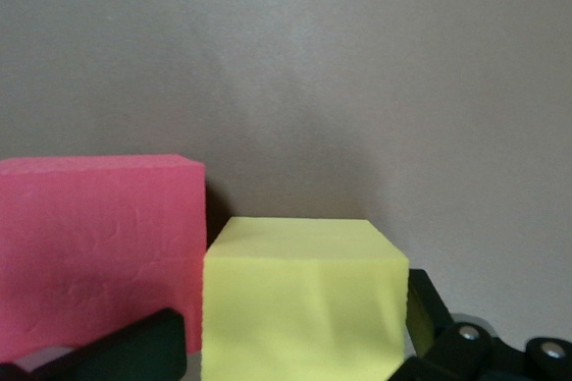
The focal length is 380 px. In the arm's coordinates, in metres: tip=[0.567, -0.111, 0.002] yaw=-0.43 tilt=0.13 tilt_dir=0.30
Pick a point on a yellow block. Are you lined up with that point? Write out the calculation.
Yellow block: at (305, 298)
Where the gripper would land: (293, 293)
Gap right in the picture ≈ 0.002 m
Gap up in the picture ≈ 0.016 m
Picture right, in the arm's axes = (cos(yaw), sin(yaw)) = (cos(-0.43), sin(-0.43)) = (0.909, -0.417)
Picture up, in the arm's axes = (-sin(yaw), cos(yaw)) = (0.417, 0.909)
Move = gap right × picture right + gap up × picture up = 0.002 × (0.909, -0.417) + 0.016 × (0.417, 0.909) = (0.008, 0.014) m
Goal = tip + move = (0.567, -0.111) + (0.008, 0.014) = (0.575, -0.097) m
Length of the move = √(0.008² + 0.014²) = 0.016 m
Lined up (within 0.02 m)? 0.016 < 0.02, so yes
